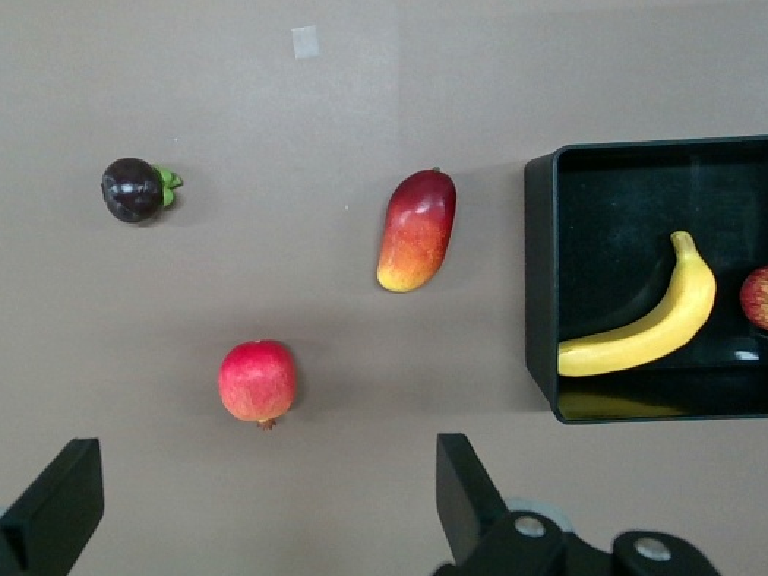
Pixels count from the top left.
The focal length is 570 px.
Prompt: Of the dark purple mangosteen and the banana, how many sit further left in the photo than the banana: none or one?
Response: One.

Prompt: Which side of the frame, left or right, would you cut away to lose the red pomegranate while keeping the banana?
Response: Left.

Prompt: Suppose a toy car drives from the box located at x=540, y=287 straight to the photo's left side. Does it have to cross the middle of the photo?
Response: Yes.

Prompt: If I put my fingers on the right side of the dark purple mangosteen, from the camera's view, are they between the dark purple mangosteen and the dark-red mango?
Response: Yes.

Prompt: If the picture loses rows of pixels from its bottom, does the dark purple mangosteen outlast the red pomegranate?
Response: Yes.

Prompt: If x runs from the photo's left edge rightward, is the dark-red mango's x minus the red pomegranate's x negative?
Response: No.

